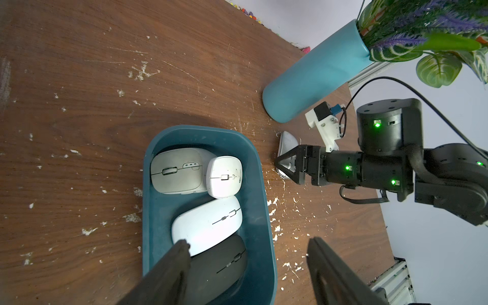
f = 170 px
**Question:** How long is it, the small white mouse @ (x=206, y=225)? A rough figure will do.
**Answer:** approx. 107 mm

**Question:** Quick check: width of the small white mouse @ (x=206, y=225)? A rough figure will do.
**Answer:** approx. 56 mm

